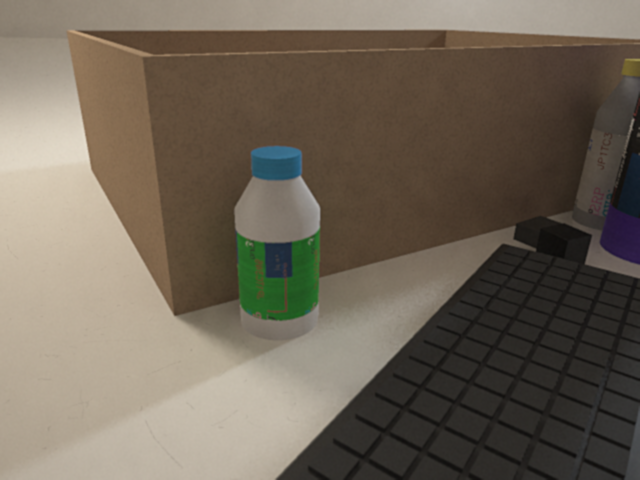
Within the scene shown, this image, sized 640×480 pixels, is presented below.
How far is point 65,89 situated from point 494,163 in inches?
48.67

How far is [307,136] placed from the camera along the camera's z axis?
0.350m

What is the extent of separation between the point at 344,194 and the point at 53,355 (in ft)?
0.735

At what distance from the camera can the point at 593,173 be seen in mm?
491

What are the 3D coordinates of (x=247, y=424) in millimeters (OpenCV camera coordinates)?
(-37, 95, 258)

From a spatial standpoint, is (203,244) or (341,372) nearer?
(341,372)

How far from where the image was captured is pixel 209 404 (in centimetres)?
27.1

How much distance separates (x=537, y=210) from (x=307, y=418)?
1.200ft

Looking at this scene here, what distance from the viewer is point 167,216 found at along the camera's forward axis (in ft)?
1.049

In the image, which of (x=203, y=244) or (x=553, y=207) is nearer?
(x=203, y=244)

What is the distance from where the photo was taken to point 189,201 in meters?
0.323

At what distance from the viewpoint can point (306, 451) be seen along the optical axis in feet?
0.740

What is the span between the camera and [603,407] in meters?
0.249

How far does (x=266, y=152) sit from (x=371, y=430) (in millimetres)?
166

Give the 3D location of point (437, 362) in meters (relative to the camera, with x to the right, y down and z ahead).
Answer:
(0.065, 0.068, 0.280)

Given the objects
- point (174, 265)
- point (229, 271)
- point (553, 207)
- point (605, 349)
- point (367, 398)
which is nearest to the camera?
point (367, 398)

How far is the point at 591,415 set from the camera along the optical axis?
248 mm
